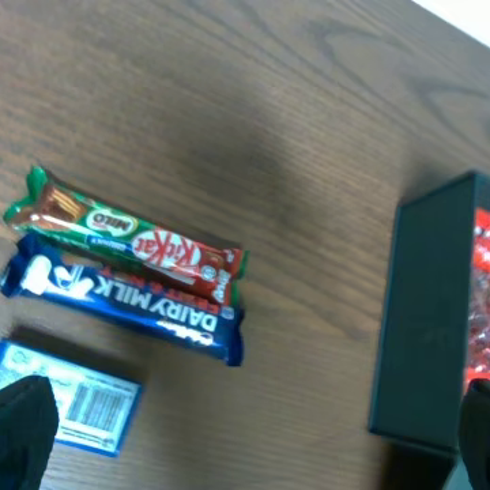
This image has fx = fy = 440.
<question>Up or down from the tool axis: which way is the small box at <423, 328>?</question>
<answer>down</answer>
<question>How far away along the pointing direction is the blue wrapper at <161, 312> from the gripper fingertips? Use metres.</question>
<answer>roughly 0.142m</answer>
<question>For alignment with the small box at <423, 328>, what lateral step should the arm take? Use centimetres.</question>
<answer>right 11.3cm</answer>
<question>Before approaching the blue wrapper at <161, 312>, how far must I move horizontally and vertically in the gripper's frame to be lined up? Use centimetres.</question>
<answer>left 5.3cm / down 7.5cm</answer>
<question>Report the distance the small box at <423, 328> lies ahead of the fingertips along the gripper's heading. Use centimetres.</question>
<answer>roughly 16.7cm</answer>
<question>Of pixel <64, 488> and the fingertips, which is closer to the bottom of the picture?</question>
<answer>pixel <64, 488></answer>
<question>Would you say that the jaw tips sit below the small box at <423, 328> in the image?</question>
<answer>yes</answer>
